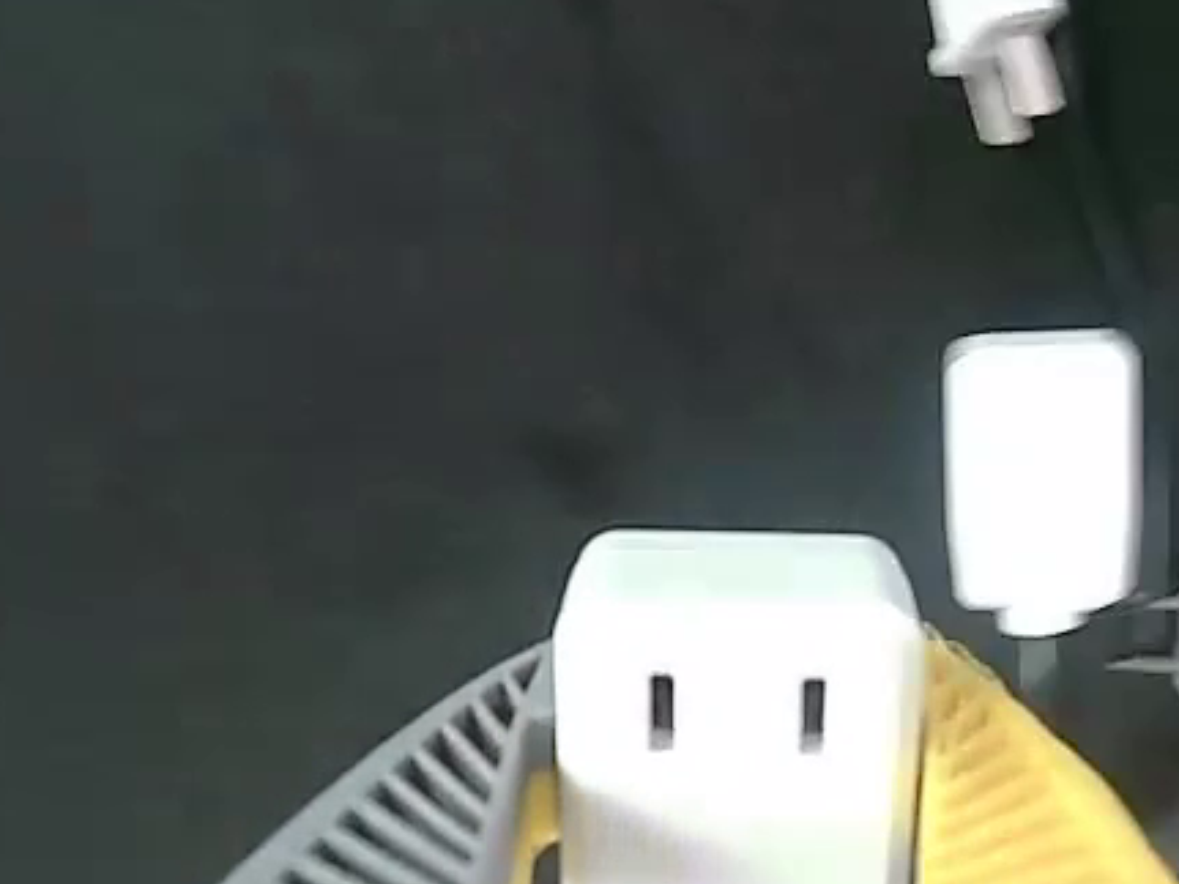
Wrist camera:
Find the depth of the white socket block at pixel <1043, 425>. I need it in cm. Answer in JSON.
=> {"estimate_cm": 22.2}
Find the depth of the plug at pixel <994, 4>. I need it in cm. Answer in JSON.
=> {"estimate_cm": 21.8}
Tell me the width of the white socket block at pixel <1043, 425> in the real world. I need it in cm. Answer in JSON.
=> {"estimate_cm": 3.3}
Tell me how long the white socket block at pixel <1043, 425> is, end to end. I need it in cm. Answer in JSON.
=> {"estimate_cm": 5.9}
